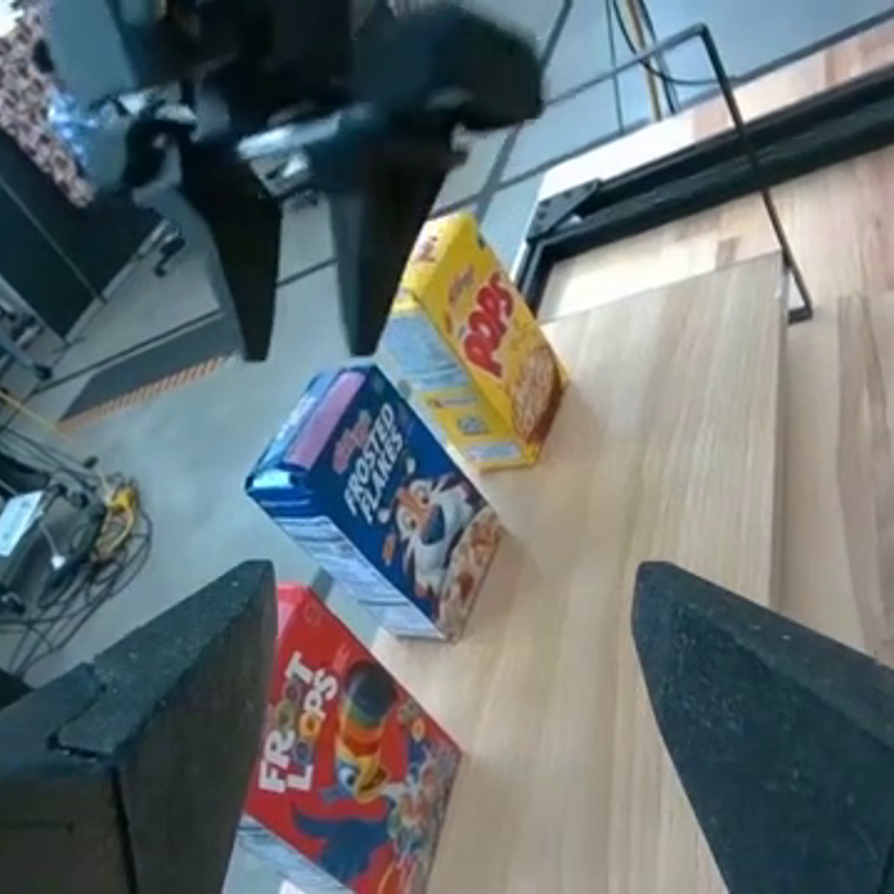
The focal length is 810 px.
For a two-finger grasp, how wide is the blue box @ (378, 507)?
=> About 8.3 centimeters
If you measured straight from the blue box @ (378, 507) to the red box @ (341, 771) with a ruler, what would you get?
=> About 11.6 centimeters
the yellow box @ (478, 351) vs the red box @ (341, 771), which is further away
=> The yellow box
